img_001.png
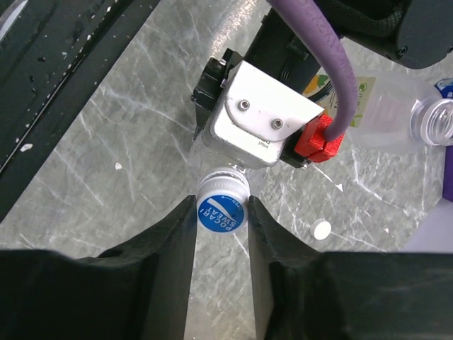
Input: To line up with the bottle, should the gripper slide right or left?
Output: Right.
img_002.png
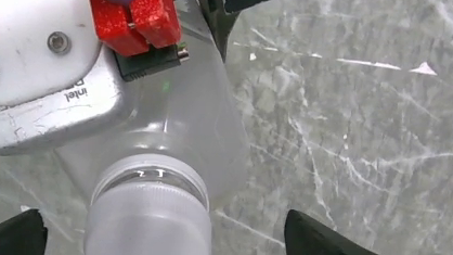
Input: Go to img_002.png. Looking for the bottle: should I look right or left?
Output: Left.
